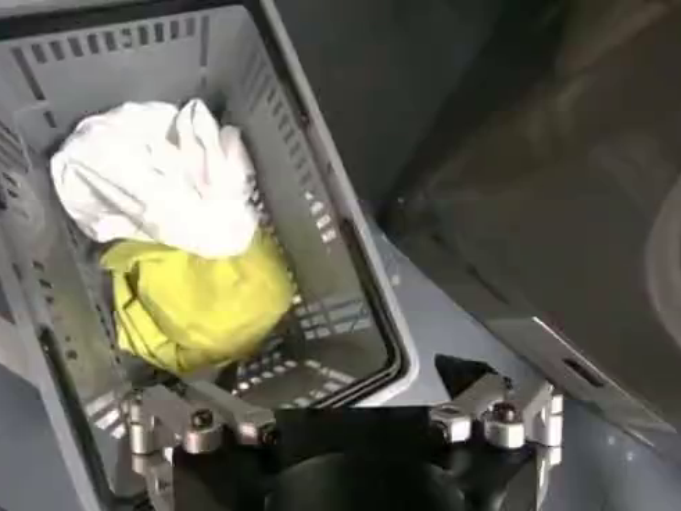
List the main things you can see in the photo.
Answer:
basket, white cloth, yellow cloth, gripper
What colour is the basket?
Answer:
The basket is grey.
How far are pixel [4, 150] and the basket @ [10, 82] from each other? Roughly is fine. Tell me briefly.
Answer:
approx 6 centimeters
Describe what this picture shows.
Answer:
A robot gripper is above a plastic basket holding a white cloth and a yellow cloth, next to a large dark grey object.
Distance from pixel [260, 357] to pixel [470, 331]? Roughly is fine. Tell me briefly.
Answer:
It comes to 32 centimeters.
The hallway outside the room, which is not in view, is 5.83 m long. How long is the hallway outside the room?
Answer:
5.83 m
